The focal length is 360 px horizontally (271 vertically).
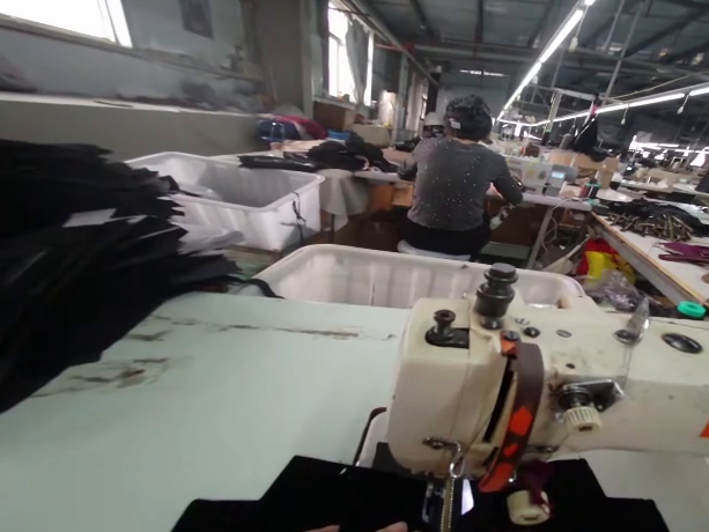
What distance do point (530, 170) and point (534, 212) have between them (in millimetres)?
483

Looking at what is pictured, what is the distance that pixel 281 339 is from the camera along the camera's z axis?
18.98 inches

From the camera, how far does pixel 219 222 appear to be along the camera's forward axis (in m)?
1.609

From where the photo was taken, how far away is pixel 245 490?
12.02 inches

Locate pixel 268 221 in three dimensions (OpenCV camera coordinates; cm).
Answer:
(-28.0, -21.6, 153.3)

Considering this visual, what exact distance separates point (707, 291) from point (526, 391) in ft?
3.309

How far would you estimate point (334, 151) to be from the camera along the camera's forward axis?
1958 millimetres

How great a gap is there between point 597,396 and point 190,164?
209.6 centimetres

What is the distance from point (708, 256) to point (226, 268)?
4.546 ft

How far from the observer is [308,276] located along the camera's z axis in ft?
3.780

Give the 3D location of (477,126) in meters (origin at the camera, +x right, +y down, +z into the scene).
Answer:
(0.464, -0.735, 1.367)

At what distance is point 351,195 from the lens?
6.171 ft

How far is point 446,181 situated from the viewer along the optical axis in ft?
4.379

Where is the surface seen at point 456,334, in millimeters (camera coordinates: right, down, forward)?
(46, 43, 165)

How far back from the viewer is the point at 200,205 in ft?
5.312

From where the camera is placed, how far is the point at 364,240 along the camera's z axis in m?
2.357

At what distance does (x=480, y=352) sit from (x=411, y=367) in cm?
3.1
